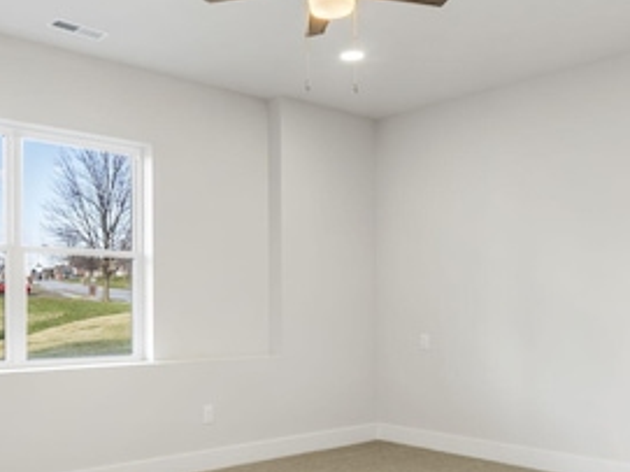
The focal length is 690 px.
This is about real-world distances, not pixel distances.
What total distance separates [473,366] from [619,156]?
5.95 feet

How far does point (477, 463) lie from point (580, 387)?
92 cm

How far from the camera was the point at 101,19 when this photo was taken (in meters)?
4.04

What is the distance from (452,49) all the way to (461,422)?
280 cm

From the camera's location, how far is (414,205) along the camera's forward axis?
239 inches

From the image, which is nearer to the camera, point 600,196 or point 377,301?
point 600,196

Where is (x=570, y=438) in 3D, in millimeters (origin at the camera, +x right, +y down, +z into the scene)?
(1771, 1434, 4947)

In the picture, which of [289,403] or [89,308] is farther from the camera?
[289,403]

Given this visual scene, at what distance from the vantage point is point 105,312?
4671 mm

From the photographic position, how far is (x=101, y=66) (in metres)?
4.67

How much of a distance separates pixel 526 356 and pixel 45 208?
11.8ft

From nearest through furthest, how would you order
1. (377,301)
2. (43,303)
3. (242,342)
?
(43,303) < (242,342) < (377,301)

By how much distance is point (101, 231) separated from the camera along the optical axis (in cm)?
471

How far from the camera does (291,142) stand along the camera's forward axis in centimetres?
571

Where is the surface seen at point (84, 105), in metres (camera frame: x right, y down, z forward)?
(-1.53, -0.85, 4.56)

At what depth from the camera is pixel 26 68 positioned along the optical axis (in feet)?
14.1

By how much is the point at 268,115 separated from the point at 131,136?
51.5 inches

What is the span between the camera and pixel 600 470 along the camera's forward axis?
476 centimetres

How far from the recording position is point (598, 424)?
15.9 ft

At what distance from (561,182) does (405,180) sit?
4.45 feet

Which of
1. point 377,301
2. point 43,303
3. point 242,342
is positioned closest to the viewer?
point 43,303

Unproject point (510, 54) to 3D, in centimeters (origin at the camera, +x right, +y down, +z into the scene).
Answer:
(125, -116, 487)

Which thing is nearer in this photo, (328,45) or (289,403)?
(328,45)
